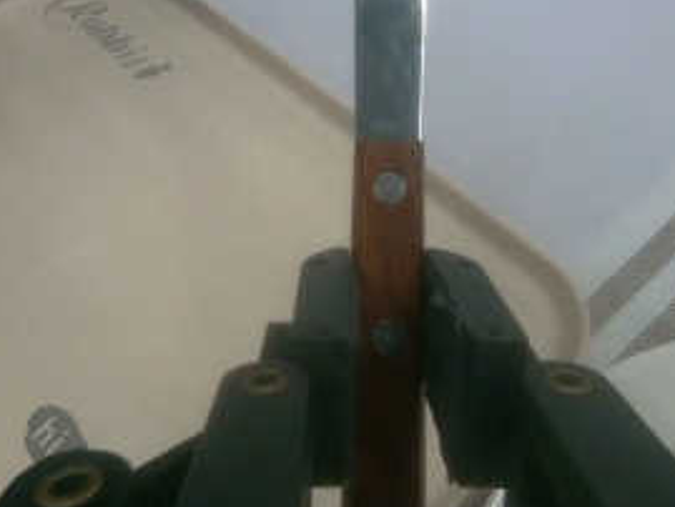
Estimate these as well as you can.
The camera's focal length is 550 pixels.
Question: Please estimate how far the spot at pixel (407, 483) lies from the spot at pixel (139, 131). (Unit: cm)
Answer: 23.8 cm.

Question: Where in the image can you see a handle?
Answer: (385, 294)

